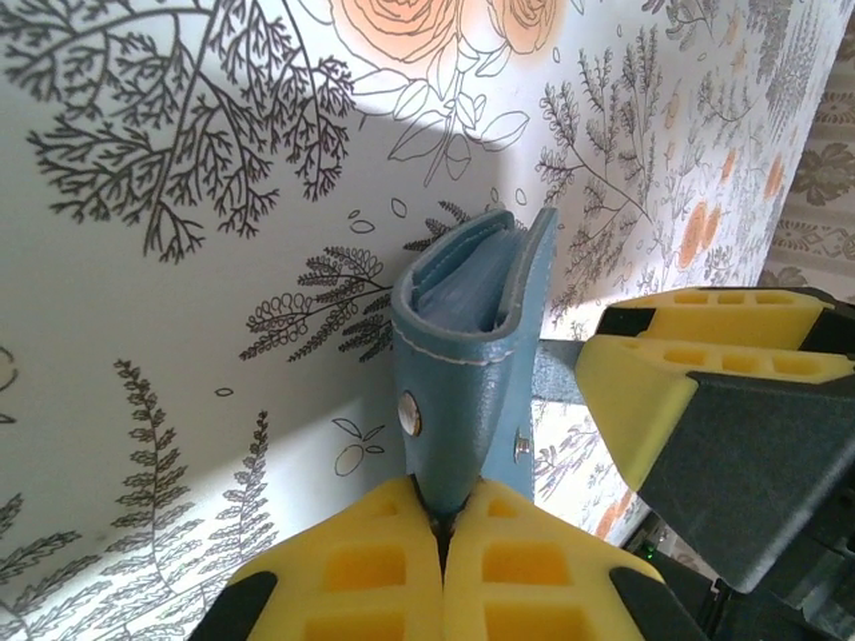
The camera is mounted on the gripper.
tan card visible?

No

